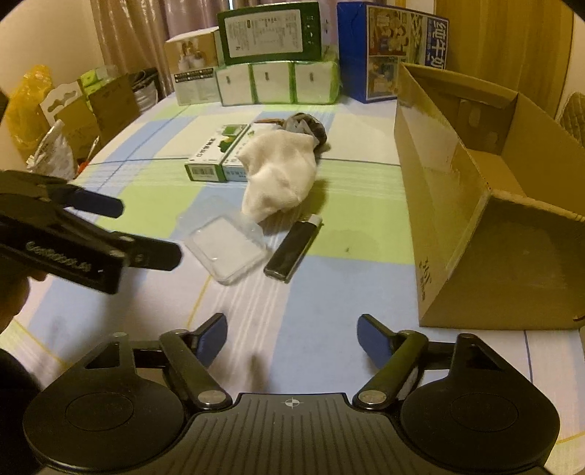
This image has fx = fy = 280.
### quick check: the cardboard box at pixel [492, 174] or the white cloth closer to cam? Use a full sentence.
Of the cardboard box at pixel [492, 174] and the white cloth, the shallower in depth is the white cloth.

### How far away from the viewer does the black lighter sit in centimetres? Use a full sentence.
Looking through the camera, the black lighter is about 23.4 cm away.

### Would the white cloth make it through a 5 cm-wide passage? Write 1 for yes and 0 for no.
0

### Estimate the black lighter's real width, not how big it looks in the image. Answer in centimetres. Use a full sentence.
The true width of the black lighter is 2.4 cm.

